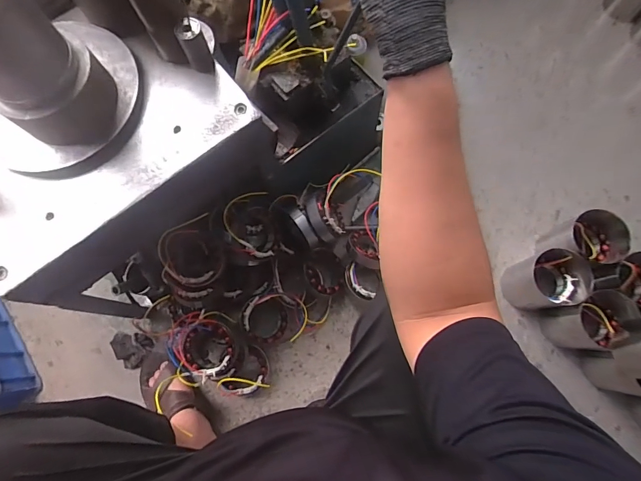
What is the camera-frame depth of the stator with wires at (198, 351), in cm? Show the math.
Edges: (166, 350), (238, 350)
Physical span across the view ≈ 15.9 cm
Span in pixels = 238 - 166 = 72 px
Focal length ≈ 380 px
Distance from the camera = focal length · physical span / span in pixels = 380 · 15.9 / 72 = 83.9 cm
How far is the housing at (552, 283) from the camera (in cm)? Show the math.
Edges: (500, 285), (593, 274)
Physical span across the view ≈ 21.8 cm
Span in pixels = √((593 - 500)² + (285 - 274)²) = 94 px
Distance from the camera = focal length · physical span / span in pixels = 380 · 21.8 / 94 = 88.1 cm
